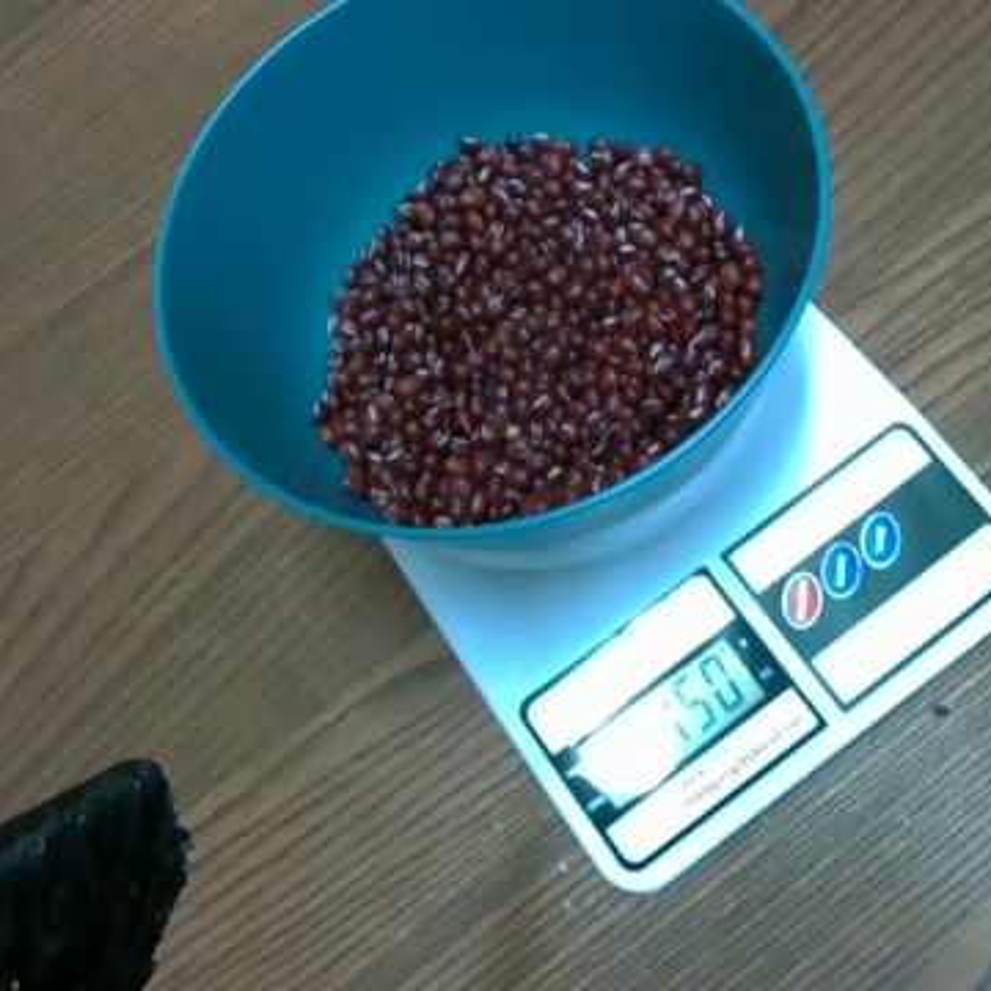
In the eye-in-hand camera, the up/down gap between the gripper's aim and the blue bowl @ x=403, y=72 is 6.9 cm up.
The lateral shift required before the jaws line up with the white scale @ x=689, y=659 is 2.1 cm to the right.
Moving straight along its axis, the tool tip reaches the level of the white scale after 13.8 cm.
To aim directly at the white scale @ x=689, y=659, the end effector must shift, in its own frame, down.
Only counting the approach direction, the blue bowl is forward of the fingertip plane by 21.7 cm.
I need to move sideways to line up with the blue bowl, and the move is 6.2 cm to the left.
